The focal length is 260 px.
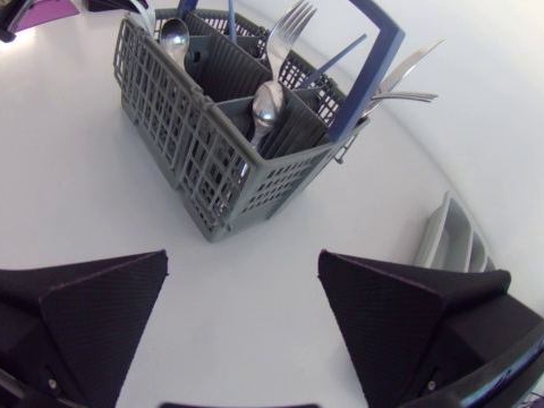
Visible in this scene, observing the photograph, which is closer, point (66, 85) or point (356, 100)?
point (356, 100)

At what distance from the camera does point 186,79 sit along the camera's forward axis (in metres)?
0.143

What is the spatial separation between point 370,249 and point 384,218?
0.073m

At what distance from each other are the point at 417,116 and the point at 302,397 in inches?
25.75

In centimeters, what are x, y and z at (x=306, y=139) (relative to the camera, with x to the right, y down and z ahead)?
(2.6, -4.8, 18.8)

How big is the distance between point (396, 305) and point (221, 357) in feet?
0.543

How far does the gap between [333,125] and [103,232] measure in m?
0.198

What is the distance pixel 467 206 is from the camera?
0.568 metres

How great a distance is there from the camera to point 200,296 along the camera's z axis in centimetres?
19.4

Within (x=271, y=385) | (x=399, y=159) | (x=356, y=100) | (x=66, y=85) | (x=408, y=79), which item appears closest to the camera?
(x=356, y=100)

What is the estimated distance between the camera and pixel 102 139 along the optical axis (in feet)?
0.733

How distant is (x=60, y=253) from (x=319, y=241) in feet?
0.826

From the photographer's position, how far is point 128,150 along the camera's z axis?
23.2cm

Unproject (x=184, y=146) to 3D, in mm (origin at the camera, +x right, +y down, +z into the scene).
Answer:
(-62, -40, 171)

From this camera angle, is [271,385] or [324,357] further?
[324,357]

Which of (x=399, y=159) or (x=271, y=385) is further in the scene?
(x=399, y=159)

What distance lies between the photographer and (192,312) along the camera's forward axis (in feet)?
0.605

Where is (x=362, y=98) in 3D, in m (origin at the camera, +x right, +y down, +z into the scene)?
(0.056, -0.063, 0.141)

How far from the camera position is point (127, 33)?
17.4cm

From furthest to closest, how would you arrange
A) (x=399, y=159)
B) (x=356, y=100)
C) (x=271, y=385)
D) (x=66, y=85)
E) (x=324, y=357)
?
(x=399, y=159) → (x=66, y=85) → (x=324, y=357) → (x=271, y=385) → (x=356, y=100)

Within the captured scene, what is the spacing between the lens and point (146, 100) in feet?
0.613

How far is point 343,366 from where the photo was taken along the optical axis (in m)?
0.210

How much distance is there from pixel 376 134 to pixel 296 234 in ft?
1.116
